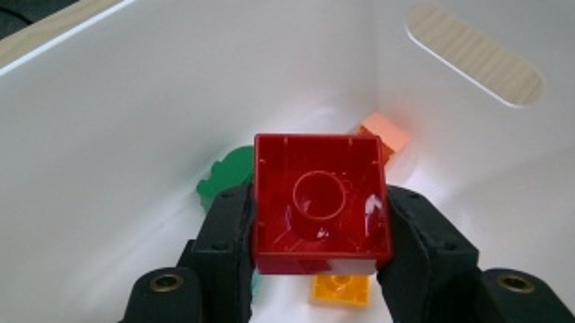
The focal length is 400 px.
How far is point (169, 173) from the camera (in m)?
0.239
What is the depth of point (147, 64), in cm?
17.2
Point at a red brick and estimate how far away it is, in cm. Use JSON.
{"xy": [318, 203], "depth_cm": 10.0}
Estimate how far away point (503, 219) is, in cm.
24.5
